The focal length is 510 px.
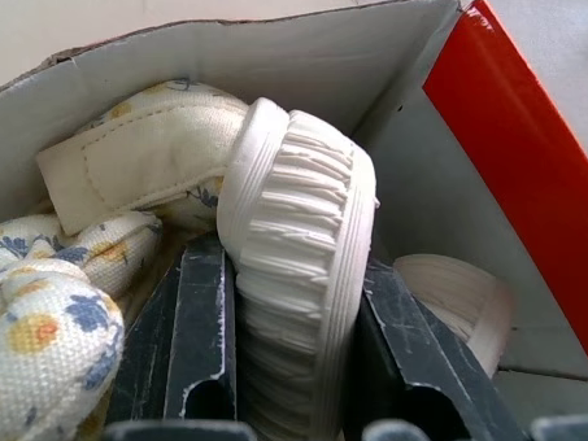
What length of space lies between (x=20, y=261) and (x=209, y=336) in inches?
1.49

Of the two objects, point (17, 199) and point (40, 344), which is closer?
point (40, 344)

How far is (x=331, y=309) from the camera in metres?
0.070

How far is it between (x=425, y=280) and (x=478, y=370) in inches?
2.09

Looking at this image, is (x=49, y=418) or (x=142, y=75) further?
(x=142, y=75)

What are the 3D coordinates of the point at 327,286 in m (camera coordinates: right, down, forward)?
(0.004, 0.009, 0.070)

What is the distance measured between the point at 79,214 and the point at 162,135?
0.074 feet

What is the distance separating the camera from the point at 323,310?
0.070 m

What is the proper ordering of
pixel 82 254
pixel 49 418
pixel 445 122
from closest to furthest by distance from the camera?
pixel 49 418 → pixel 82 254 → pixel 445 122

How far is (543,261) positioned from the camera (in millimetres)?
113

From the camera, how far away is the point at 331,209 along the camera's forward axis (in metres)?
0.075

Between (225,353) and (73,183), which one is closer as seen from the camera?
(225,353)

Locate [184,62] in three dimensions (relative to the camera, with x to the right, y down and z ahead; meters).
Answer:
(-0.020, -0.029, 0.094)

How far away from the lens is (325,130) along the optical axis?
0.289 feet

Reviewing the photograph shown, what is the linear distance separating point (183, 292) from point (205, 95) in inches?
1.62

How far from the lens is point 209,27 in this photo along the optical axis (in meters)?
0.089

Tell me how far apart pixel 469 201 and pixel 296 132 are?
6.0 cm

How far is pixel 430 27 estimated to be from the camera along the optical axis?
0.116 metres

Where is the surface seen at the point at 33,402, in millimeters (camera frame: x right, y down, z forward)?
(-30, 21, 55)

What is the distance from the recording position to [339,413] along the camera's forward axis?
0.074 m

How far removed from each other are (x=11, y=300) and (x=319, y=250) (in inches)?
1.65

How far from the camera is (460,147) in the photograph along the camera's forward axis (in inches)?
4.87

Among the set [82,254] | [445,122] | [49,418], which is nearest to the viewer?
[49,418]
